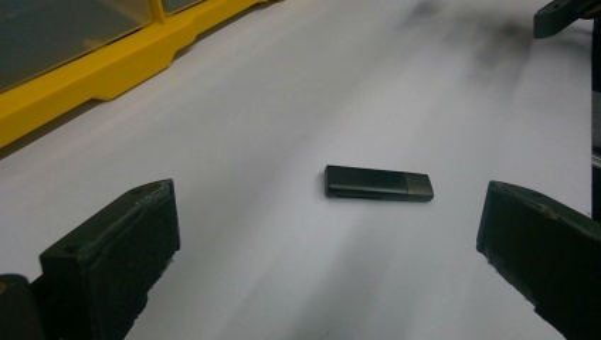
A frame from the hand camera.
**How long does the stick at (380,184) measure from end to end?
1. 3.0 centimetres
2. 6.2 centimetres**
2

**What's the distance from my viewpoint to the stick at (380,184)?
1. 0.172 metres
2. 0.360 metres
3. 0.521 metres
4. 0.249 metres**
1

